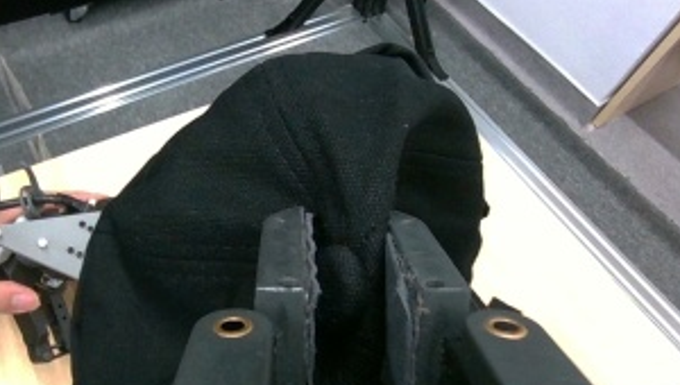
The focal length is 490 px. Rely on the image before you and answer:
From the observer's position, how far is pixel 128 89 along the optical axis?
135.2 centimetres

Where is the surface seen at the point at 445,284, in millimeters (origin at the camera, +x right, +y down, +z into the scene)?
(16, 15, 79)

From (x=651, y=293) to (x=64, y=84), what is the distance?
1.623 metres

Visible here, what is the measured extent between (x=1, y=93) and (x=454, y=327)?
1.545m

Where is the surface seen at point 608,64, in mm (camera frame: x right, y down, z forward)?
(735, -351, 1441)

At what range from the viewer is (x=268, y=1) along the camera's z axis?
5.460ft

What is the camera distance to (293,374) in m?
0.080

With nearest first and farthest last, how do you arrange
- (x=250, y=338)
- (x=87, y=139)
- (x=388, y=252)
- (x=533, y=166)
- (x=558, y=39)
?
1. (x=250, y=338)
2. (x=388, y=252)
3. (x=87, y=139)
4. (x=533, y=166)
5. (x=558, y=39)

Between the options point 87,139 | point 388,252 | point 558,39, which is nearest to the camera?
point 388,252

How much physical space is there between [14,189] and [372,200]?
1.663ft

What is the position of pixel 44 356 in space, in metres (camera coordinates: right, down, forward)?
(-0.220, 0.122, 0.342)

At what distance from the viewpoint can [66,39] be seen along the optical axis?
4.661 feet

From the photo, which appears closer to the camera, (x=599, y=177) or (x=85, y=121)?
(x=85, y=121)

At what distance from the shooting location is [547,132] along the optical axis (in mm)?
1521

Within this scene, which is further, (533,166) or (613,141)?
(613,141)

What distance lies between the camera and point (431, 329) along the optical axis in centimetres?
7.9

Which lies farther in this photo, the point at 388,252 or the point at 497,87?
the point at 497,87

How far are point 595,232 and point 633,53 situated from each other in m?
0.482

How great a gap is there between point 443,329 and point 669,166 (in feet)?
5.631

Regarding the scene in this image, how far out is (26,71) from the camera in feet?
4.364

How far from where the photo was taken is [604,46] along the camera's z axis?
4.700 feet

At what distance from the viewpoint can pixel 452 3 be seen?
5.913 feet

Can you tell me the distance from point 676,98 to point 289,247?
1.964 meters
